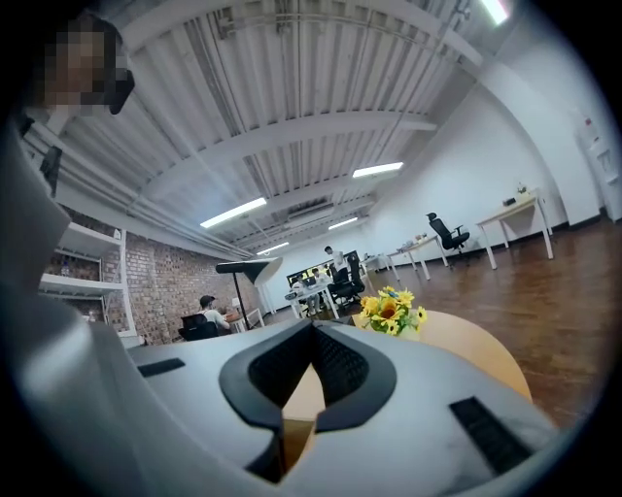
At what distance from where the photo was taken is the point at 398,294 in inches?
14.39

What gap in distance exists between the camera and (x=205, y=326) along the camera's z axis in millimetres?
1532

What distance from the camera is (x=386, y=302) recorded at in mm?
364
